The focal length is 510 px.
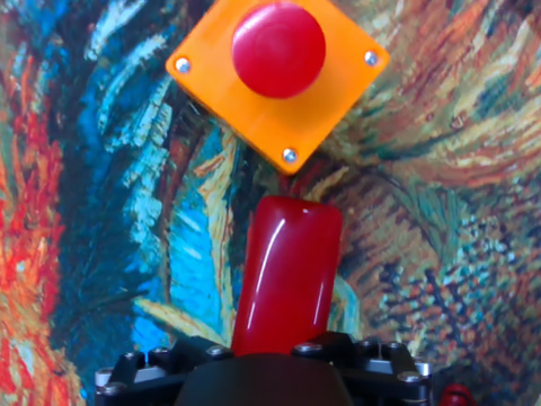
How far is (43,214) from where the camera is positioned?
0.967ft

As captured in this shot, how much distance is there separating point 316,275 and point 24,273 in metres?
0.169

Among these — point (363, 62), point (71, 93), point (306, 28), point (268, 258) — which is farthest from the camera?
point (71, 93)

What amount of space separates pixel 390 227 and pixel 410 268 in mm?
27

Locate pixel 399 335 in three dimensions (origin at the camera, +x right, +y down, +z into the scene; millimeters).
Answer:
(76, 78, 298)

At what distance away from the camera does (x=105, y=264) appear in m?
0.296

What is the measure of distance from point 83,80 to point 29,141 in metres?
0.047

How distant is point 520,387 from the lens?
0.983 feet

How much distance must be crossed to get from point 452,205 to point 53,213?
0.232 m

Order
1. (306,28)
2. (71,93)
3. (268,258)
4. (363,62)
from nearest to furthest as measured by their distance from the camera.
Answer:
(306,28) < (363,62) < (268,258) < (71,93)

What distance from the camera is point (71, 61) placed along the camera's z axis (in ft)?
0.963

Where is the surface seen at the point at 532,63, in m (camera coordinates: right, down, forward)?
(0.151, -0.080, 0.298)

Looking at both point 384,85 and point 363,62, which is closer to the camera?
point 363,62

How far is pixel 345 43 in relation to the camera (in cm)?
23.2

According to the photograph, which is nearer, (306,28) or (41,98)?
(306,28)

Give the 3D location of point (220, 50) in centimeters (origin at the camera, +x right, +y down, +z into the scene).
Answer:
(-2.3, -6.9, 23.2)

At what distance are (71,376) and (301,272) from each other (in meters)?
0.152

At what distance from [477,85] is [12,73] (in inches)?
10.55

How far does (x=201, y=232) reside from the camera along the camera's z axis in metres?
0.297

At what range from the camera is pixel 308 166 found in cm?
29.7

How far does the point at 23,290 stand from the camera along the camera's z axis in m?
0.294

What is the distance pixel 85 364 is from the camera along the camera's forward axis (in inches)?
11.67

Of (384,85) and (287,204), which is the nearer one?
(287,204)
